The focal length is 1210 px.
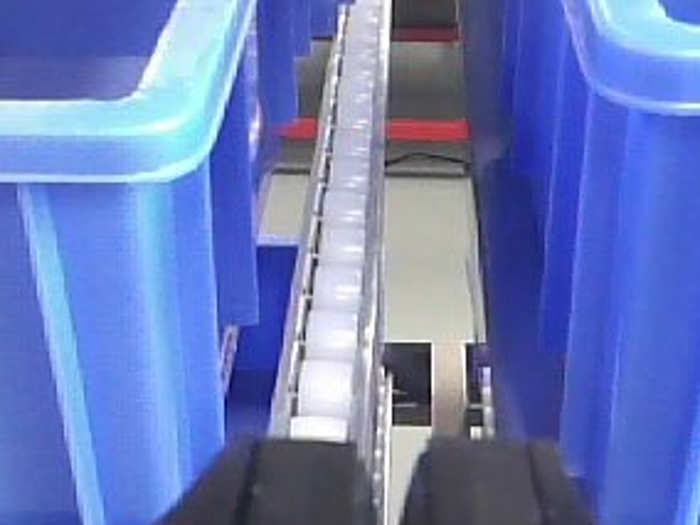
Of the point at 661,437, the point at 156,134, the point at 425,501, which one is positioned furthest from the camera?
the point at 661,437

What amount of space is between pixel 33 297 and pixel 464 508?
0.23m

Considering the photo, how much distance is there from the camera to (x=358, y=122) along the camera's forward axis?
2.123ft

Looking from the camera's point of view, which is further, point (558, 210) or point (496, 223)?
point (496, 223)

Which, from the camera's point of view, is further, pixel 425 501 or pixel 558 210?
pixel 558 210

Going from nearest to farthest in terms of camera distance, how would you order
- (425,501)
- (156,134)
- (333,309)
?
1. (425,501)
2. (156,134)
3. (333,309)

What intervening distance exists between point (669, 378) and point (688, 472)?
35 mm

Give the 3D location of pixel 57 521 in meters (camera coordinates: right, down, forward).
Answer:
(-0.086, 0.076, 0.361)

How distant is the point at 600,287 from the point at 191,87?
0.12 metres

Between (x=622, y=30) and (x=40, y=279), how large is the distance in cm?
15.1

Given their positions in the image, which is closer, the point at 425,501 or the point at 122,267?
the point at 425,501

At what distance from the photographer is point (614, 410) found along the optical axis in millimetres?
338

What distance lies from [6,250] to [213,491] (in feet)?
0.70

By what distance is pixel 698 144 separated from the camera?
0.28 meters

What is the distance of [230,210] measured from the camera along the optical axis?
423mm

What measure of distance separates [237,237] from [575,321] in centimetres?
14.2

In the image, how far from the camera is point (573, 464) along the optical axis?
0.37m

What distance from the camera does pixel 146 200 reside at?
297 mm

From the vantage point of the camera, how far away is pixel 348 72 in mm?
693

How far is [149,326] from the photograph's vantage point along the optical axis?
32.1 cm

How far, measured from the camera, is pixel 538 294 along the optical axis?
471 mm

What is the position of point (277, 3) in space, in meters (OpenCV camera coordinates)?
(-0.033, -0.119, 0.558)

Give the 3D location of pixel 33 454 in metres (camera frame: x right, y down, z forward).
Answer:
(-0.089, 0.054, 0.345)
